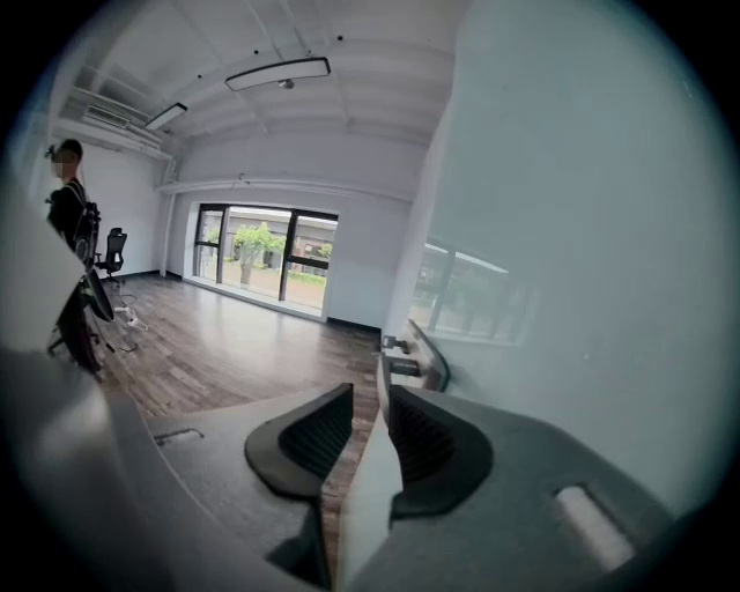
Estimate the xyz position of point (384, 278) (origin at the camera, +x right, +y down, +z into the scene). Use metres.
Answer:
(0.197, -0.267, 2.631)

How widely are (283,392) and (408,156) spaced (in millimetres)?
3332

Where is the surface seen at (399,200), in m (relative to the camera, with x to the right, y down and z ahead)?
(0.407, -1.384, 2.344)

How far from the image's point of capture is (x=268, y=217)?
9.272 feet

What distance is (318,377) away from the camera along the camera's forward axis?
1.536 metres

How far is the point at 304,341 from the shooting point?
210.4cm

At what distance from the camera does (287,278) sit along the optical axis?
118.85 inches

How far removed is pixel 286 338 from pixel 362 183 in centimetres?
242.5

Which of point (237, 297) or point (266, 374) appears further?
point (237, 297)

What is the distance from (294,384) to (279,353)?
20.18 inches

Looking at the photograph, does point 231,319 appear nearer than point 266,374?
No

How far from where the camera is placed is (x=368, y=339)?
254.2cm

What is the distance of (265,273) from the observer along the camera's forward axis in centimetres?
300.4

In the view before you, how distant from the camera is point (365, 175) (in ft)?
7.607

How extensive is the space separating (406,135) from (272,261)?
10.340 ft

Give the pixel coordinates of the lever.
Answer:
(399, 369)

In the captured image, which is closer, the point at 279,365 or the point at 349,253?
the point at 279,365

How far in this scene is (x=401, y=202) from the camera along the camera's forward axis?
2441 mm
